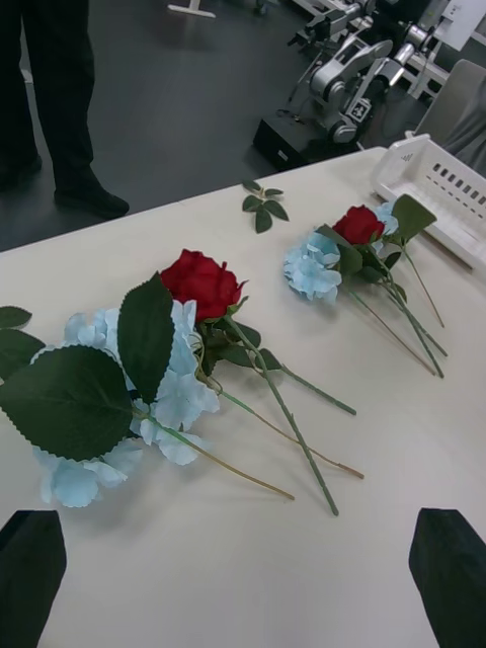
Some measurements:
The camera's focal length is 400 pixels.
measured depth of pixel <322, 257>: 24.0 inches
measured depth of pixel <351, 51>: 85.8 inches
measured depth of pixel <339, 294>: 26.7 inches
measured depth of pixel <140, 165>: 81.8 inches
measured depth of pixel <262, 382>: 19.8 inches
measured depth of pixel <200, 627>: 12.7 inches
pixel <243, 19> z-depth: 180.8 inches
